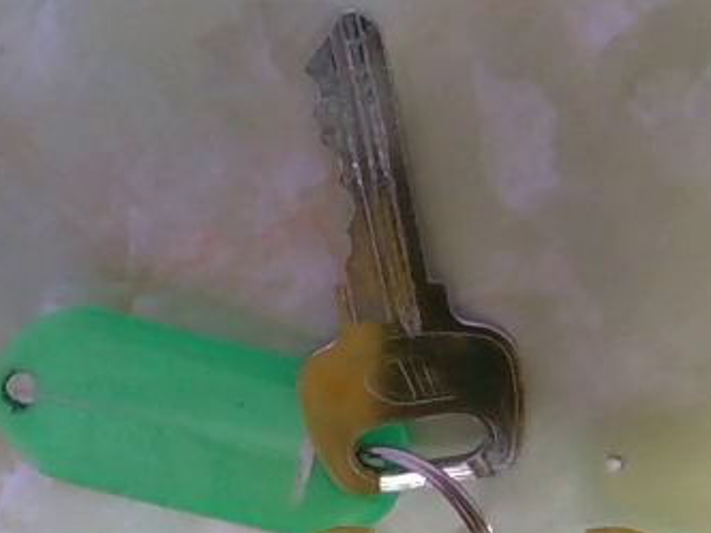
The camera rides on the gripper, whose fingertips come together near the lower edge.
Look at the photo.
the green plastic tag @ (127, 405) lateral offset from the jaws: 1.6 inches left
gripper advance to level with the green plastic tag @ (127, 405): 0.3 inches
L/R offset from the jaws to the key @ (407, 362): 0.3 inches left
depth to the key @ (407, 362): 3.7 inches
